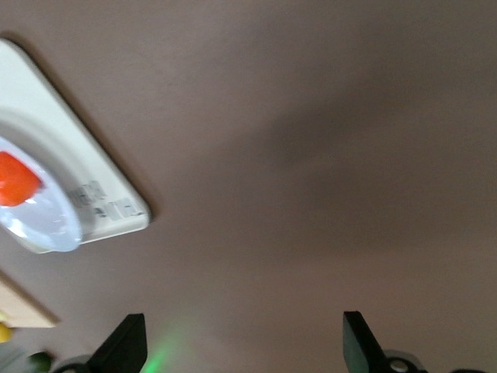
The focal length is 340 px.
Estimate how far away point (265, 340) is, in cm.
54.9
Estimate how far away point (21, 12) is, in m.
0.33
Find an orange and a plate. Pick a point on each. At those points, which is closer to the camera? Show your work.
Orange: pixel (12, 184), depth ≈ 44.9 cm
Plate: pixel (45, 221), depth ≈ 57.1 cm
Comparison: 44.9 < 57.1
Closer to the camera: orange
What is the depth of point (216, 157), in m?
0.35
